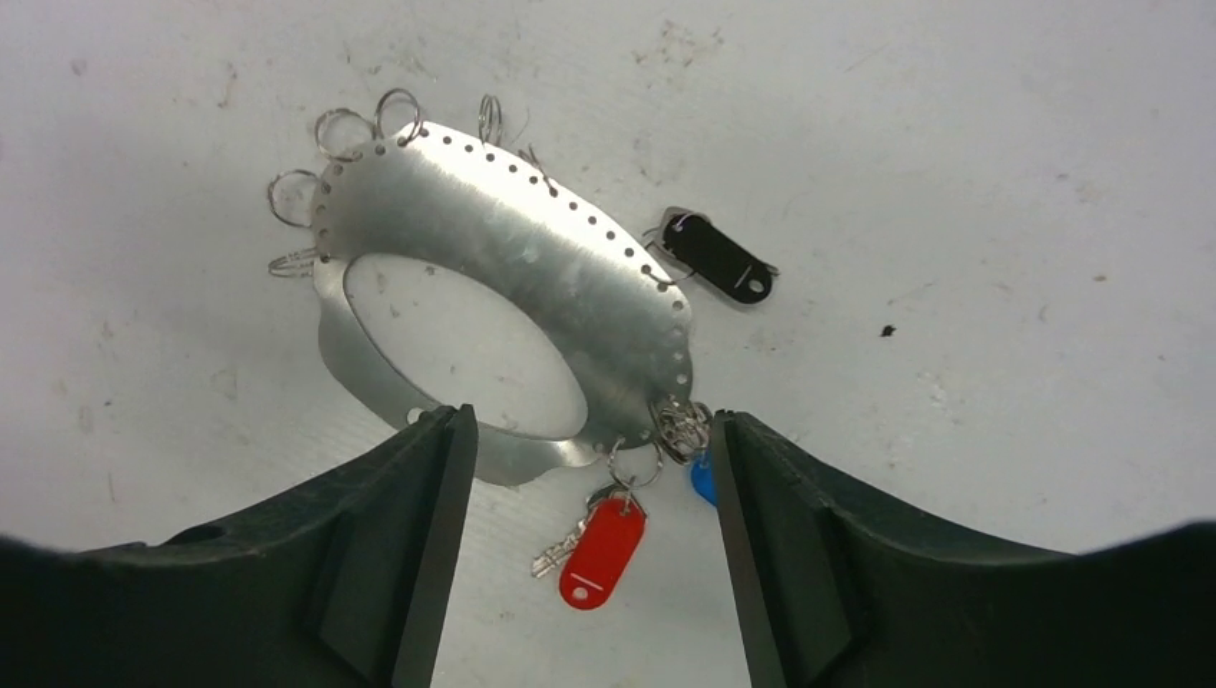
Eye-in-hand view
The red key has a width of 0.021 m.
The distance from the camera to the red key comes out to 0.252 m.
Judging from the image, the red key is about 0.049 m long.
